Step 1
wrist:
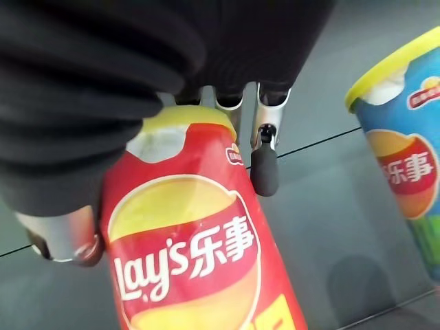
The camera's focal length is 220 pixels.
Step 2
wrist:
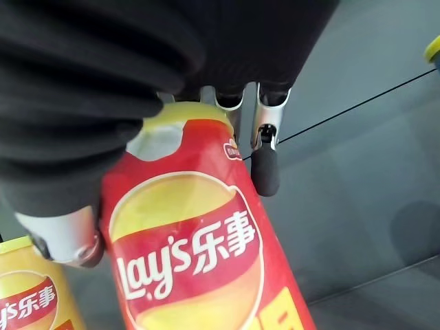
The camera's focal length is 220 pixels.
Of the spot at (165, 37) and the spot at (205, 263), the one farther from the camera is the spot at (205, 263).
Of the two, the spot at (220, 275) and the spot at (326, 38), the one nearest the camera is the spot at (220, 275).
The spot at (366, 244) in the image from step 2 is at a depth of thirty centimetres.
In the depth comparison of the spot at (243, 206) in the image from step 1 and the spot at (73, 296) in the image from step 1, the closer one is the spot at (243, 206) in the image from step 1.
